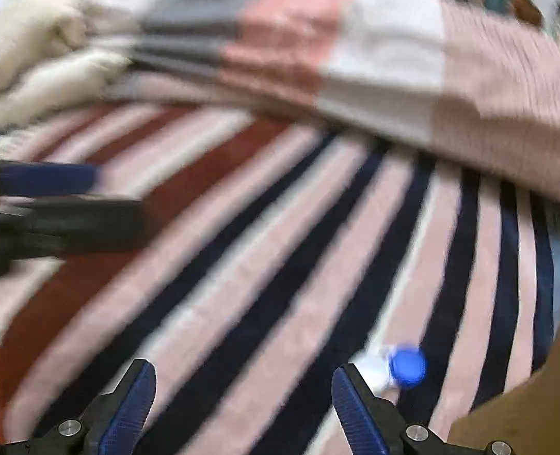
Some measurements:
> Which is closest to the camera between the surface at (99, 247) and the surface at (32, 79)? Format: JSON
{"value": "surface at (99, 247)"}
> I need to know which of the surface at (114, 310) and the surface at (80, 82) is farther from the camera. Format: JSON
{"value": "surface at (80, 82)"}
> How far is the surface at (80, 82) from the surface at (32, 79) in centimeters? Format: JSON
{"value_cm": 13.5}
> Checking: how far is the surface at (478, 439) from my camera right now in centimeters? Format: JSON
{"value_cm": 12.1}
